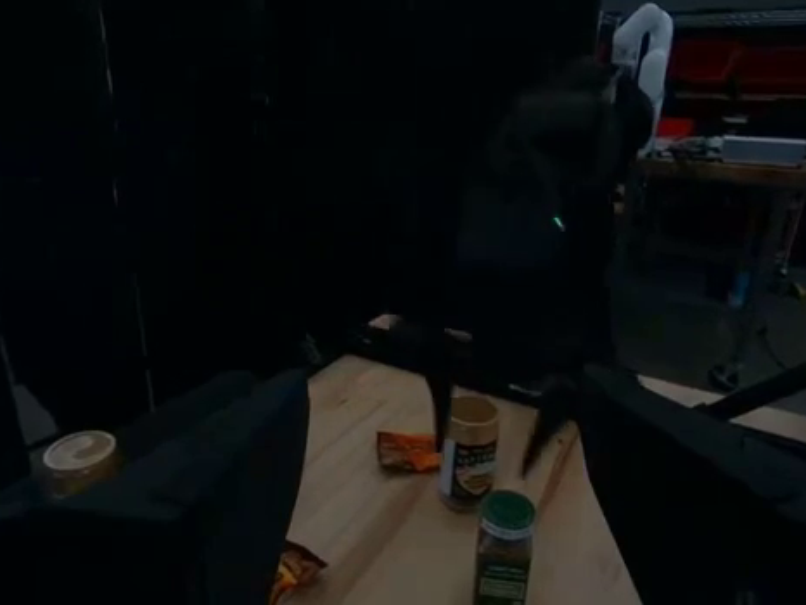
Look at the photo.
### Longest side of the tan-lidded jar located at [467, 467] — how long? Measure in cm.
Approximately 11.9 cm

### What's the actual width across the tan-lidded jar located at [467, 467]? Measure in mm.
Approximately 53 mm

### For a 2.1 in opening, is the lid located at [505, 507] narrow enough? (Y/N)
Y

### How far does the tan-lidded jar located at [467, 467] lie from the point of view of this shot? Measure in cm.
Approximately 57.5 cm

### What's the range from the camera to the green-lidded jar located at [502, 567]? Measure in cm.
Approximately 44.9 cm

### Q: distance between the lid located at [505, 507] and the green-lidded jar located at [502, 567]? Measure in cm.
Approximately 4.8 cm

